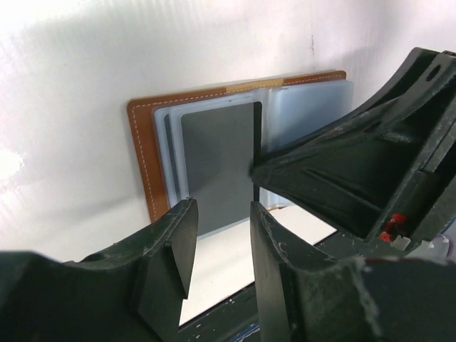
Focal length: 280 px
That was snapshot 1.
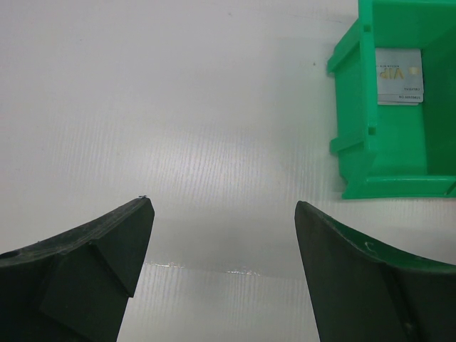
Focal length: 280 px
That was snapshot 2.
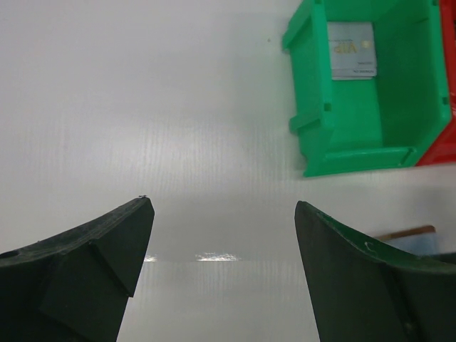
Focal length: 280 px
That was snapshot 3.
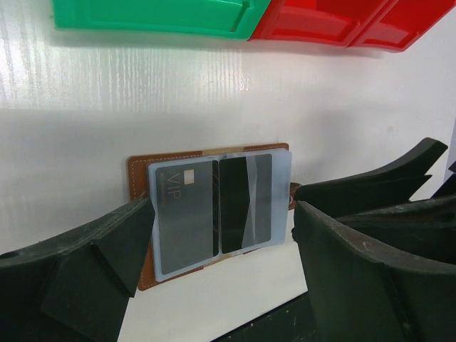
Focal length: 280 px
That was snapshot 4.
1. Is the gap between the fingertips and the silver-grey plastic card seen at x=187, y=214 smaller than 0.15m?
Yes.
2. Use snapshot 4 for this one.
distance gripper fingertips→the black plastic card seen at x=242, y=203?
0.102m.
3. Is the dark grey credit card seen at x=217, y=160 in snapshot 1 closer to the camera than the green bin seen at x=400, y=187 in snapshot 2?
Yes.
